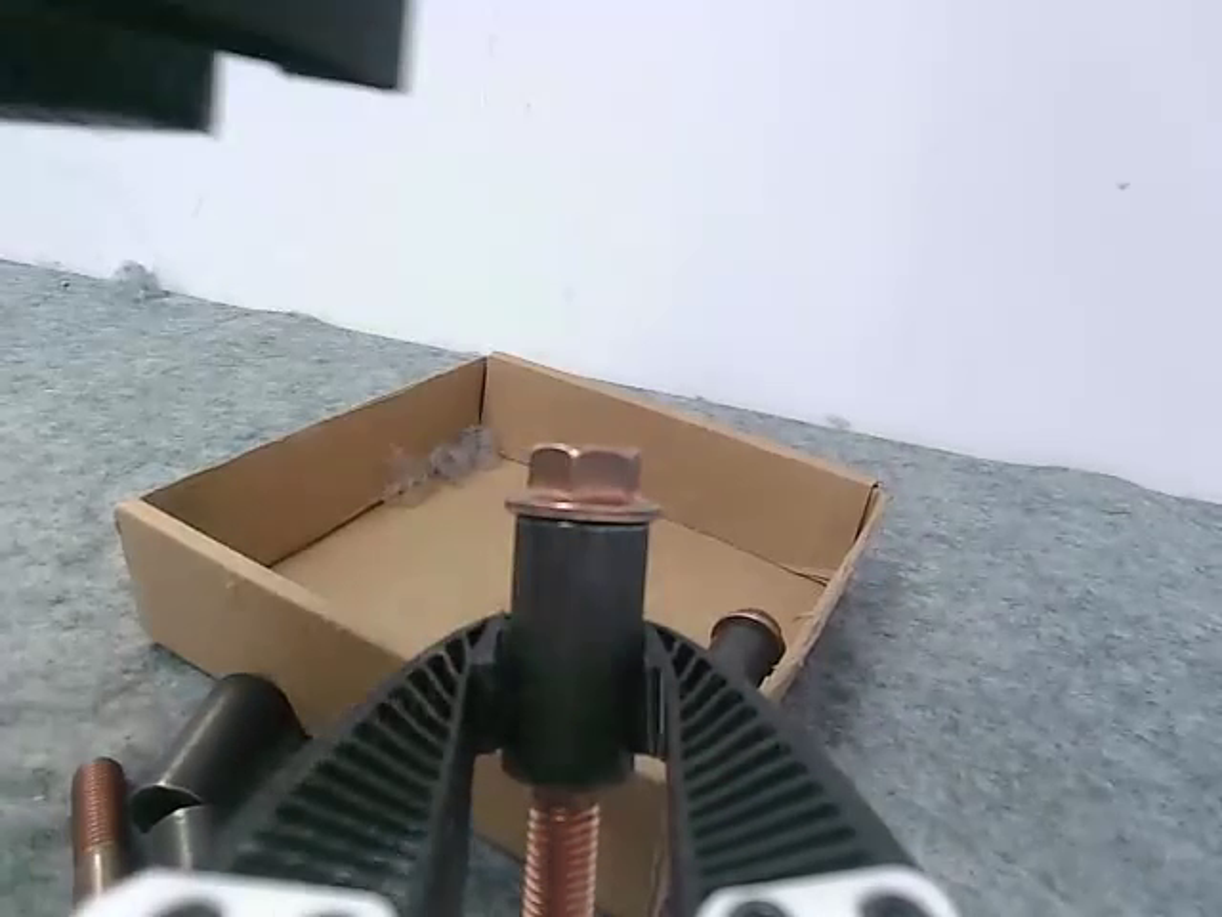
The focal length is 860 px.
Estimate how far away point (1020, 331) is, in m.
0.416
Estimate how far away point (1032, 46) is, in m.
0.358
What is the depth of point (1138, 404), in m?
0.419
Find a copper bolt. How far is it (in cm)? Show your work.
Pixel: (562, 822)
Edge pixels: (525, 853), (595, 857)
Span in pixels = √((595 - 525)² + (857 - 853)²) = 70 px
True span ≈ 1.0 cm
Distance from the camera = focal length · true span / span in pixels = 860 · 1.0 / 70 = 12.3 cm
